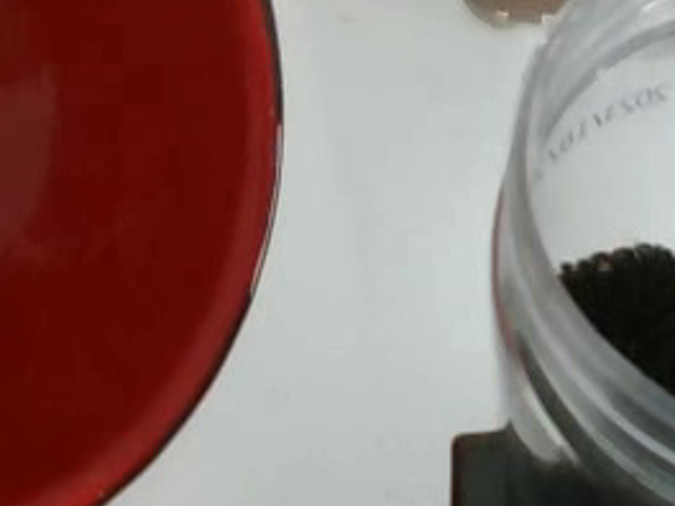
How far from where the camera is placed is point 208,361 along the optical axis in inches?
11.60

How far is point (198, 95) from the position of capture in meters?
0.308

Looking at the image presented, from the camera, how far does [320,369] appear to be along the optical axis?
0.415m

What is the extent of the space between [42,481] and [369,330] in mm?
168

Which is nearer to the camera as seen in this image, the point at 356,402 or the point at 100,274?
the point at 100,274

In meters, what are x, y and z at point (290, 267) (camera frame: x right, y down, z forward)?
(-0.012, 0.004, 0.404)

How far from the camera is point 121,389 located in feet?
0.952

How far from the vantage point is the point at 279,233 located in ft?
1.315

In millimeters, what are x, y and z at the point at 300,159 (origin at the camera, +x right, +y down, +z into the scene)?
(-10, -24, 406)

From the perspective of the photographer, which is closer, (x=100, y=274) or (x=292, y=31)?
(x=100, y=274)

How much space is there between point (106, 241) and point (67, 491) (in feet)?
0.186

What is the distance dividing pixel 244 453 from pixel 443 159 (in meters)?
0.113

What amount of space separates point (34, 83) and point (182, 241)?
4.4 centimetres

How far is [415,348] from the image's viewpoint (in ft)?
1.467

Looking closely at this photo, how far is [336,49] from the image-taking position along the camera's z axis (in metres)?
0.415

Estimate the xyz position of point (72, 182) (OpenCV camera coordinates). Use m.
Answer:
(-0.052, -0.014, 0.314)

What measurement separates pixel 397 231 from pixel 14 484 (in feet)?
0.613

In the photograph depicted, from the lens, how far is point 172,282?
302 millimetres

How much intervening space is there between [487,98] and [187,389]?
0.680 feet

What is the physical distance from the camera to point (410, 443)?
44.6 centimetres
